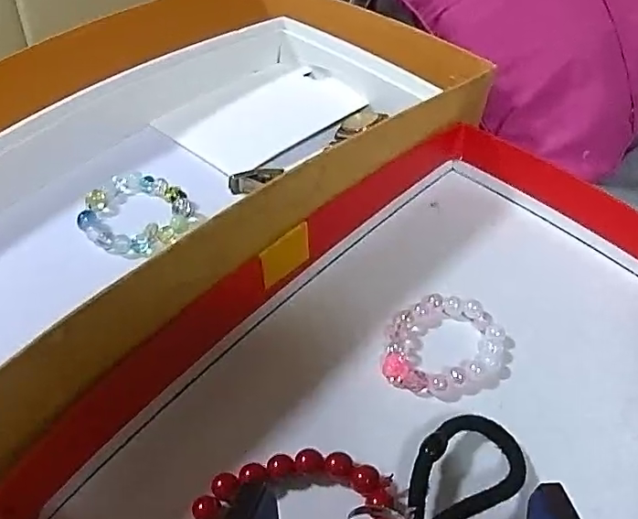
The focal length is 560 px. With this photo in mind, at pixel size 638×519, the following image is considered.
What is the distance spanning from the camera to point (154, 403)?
0.593 feet

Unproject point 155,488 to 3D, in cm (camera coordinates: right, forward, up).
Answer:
(-5.4, 16.3, -7.0)

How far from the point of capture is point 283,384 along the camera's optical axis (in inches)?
7.48

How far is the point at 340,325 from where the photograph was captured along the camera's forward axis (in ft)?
0.684

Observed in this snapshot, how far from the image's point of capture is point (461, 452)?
0.558 ft

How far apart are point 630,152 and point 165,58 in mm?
295

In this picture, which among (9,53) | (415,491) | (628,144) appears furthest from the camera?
(628,144)

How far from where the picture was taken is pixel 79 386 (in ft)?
0.511

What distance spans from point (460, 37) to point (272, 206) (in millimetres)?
182

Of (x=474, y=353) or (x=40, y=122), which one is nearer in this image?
(x=474, y=353)

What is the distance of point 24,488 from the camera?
143mm

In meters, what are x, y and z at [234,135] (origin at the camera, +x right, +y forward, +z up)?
(-0.045, 0.289, 0.065)

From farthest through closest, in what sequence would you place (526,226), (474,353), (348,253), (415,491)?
(526,226) → (348,253) → (474,353) → (415,491)

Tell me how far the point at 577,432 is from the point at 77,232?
22.1 cm

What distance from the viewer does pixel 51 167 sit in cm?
25.8

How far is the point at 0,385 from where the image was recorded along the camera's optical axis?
130 millimetres

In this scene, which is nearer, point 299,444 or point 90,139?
point 299,444

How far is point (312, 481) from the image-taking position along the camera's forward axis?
16.4 centimetres

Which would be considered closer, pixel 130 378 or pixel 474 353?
pixel 130 378

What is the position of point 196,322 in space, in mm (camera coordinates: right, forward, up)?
(-42, 185, -20)

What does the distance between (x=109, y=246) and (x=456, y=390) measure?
154 millimetres

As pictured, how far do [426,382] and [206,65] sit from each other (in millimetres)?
219

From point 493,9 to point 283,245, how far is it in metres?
0.200
